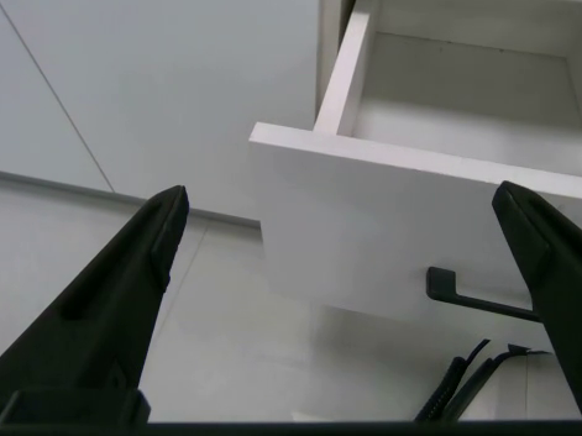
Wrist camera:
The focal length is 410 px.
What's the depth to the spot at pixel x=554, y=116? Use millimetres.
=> 509
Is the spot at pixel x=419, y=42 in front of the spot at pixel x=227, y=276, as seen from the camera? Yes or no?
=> yes
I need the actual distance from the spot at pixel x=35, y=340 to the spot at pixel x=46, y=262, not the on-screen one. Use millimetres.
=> 865
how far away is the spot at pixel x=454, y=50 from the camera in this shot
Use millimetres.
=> 600
